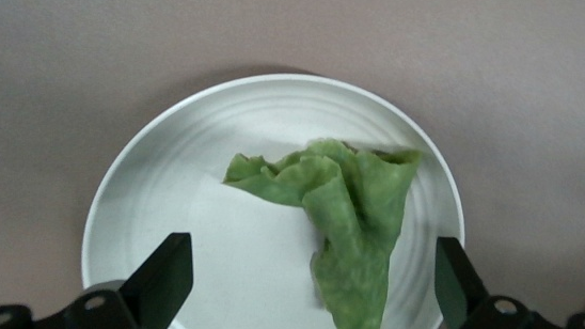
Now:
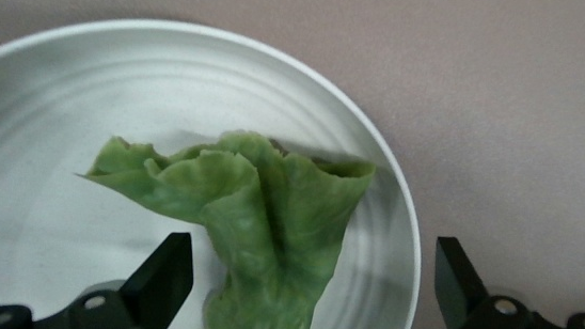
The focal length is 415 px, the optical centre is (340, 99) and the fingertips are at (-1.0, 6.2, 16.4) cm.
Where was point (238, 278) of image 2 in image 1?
[335, 241]
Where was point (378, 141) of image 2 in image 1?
[421, 135]
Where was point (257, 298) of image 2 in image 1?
[351, 253]
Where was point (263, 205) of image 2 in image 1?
[346, 189]
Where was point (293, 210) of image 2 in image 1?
[367, 191]
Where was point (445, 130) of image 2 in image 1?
[473, 117]
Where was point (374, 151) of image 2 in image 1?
[419, 141]
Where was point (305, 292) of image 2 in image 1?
[382, 246]
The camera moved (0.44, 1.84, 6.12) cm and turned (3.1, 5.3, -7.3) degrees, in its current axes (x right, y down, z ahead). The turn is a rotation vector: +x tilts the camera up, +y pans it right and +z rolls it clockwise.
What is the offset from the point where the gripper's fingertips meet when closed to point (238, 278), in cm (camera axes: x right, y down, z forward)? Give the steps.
In image 1: (335, 241)
Lens distortion: small
With the camera's turn undone = (335, 241) rotated by (-3.1, -5.3, 7.3) degrees = (276, 263)
Disparity in x = 276 - 238 = 38 px
Pixels from centre = 276 - 340 = -64 px
Depth = (focal length × move right - pixels from centre × move ahead) / disparity = (415 × 0.44 - (-64) × 6.12) / 38 = (182.6 - (-391.68)) / 38 = 574.28 / 38 = 15.1 cm
Right of the camera = (x - centre x) × depth / focal length = (238 - 340) × 15.1 / 415 = -3.7 cm
Down from the camera = (y - centre y) × depth / focal length = (278 - 99) × 15.1 / 415 = 6.5 cm
From the fingertips = (right, down, depth) - fingertips = (-3.7, 6.5, 15.1) - (-1.0, 6.2, 16.4) = (-2.7, 0.3, -1.3) cm
Between the fingers? maybe
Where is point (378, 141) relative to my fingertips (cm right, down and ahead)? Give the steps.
In image 1: (421, 135)
Lens distortion: small
With the camera's turn undone = (421, 135) rotated by (-3.1, -5.3, 7.3) degrees = (376, 165)
Disparity in y = 165 - 141 = 24 px
Pixels from centre = 165 - 99 = 66 px
Depth = (focal length × move down - pixels from centre × move ahead) / disparity = (415 × 1.84 - 66 × 6.12) / 24 = (763.6 - 403.92) / 24 = 359.68 / 24 = 15.0 cm
Right of the camera = (x - centre x) × depth / focal length = (378 - 340) × 15.0 / 415 = 1.4 cm
Down from the camera = (y - centre y) × depth / focal length = (141 - 99) × 15.0 / 415 = 1.5 cm
From the fingertips = (right, down, depth) - fingertips = (1.4, 1.5, 15.0) - (-1.0, 6.2, 16.4) = (2.4, -4.7, -1.4) cm
Between the fingers? no
